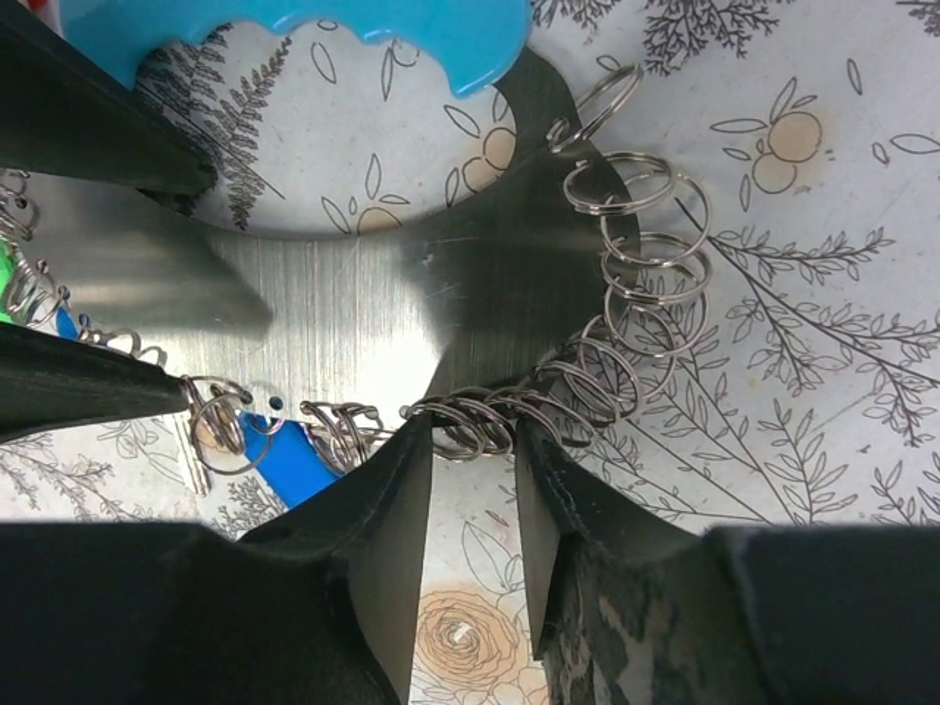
Tell the distance of the fingers tips to the curved metal plate located at <448, 301>. Measure in cm. Roughly is fine. Answer in JSON.
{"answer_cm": 3}
Report the distance the light-blue handle located at <475, 37> lies ahead of the fingertips along the gripper's heading. Measure in cm. Roughly is fine. Answer in JSON.
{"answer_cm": 5}
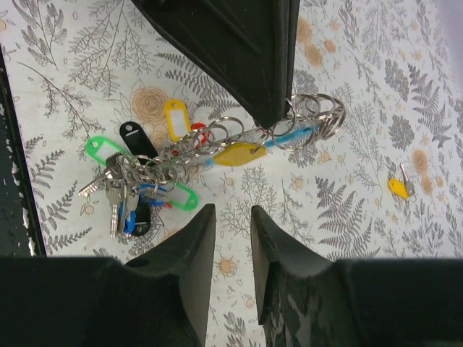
Tell the distance of the fingers tips to the yellow-capped key located at <176, 112>. Measure in cm. Roughly is fine. Answer in JSON.
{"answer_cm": 17}
Report the distance the yellow key located at <396, 186> lies ahead of the fingertips along the gripper's heading. Measure in cm. Roughly is fine. Answer in JSON.
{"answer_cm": 18}
